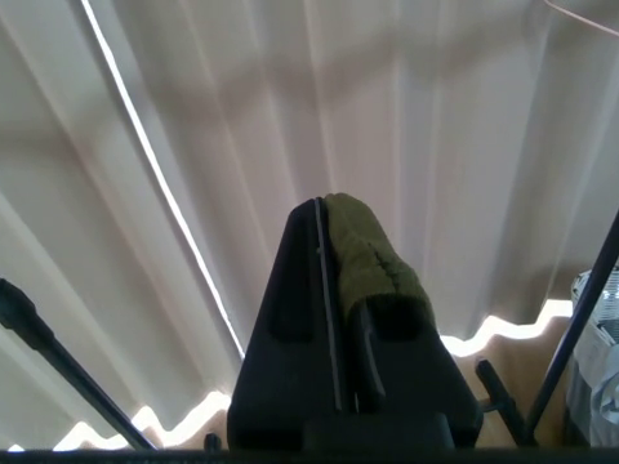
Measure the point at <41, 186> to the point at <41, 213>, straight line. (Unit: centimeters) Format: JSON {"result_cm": 4.4}
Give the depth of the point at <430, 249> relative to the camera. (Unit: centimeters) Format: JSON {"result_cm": 90.3}
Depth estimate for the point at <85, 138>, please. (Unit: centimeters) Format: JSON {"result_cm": 60.9}
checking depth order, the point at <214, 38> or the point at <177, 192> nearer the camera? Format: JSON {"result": "point at <214, 38>"}
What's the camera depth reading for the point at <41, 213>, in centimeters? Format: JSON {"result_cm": 63.7}
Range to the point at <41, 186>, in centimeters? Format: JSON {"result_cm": 62.2}
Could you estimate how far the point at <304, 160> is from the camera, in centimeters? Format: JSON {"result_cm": 67.6}
